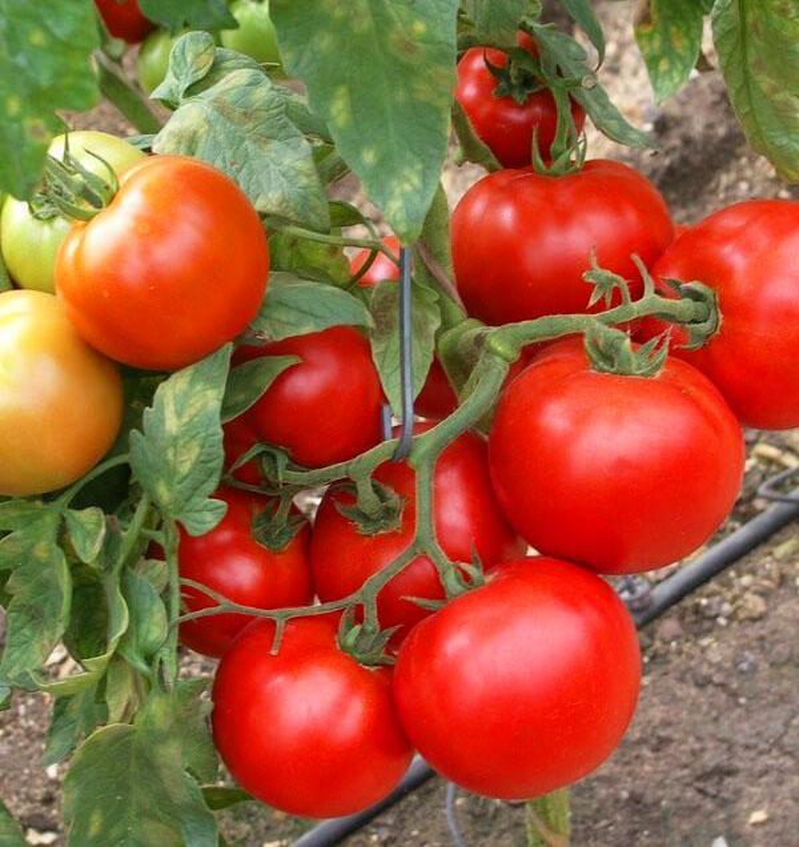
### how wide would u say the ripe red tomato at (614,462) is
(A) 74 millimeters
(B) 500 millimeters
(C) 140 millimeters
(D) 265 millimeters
(A) 74 millimeters

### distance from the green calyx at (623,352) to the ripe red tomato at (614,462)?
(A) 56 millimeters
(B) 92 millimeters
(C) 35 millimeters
(C) 35 millimeters

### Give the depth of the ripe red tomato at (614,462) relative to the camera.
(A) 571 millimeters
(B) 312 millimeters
(A) 571 millimeters

